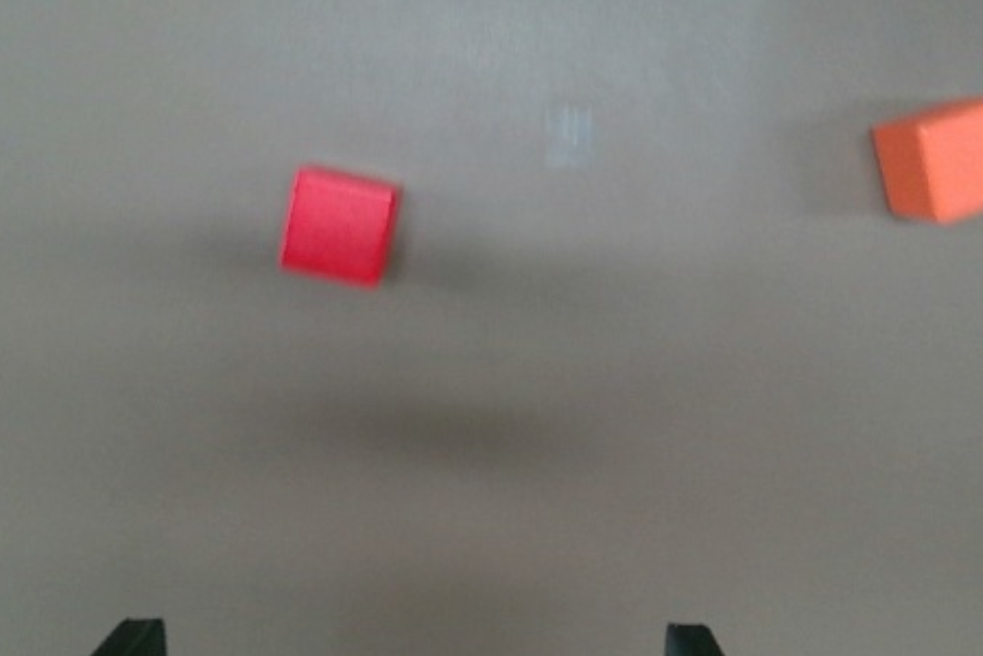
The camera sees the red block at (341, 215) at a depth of 42 centimeters.
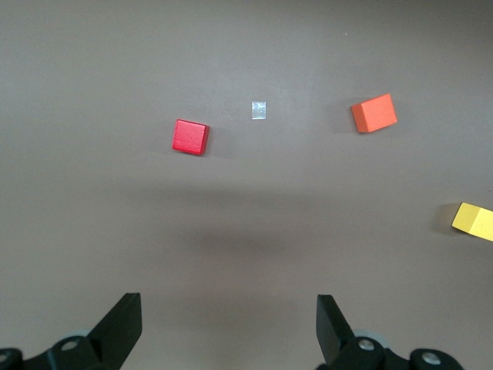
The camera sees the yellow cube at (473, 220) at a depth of 52 centimeters.
